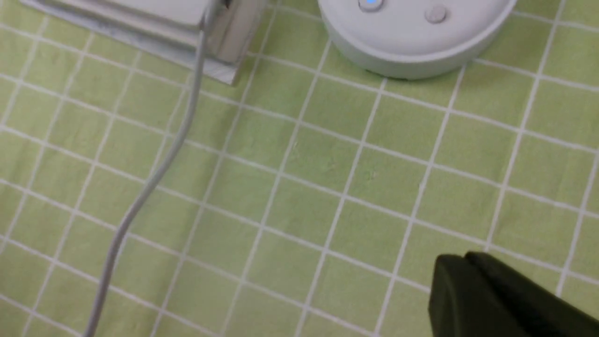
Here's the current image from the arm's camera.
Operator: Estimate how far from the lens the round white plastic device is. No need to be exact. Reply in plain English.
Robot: Somewhere near 0.27 metres.
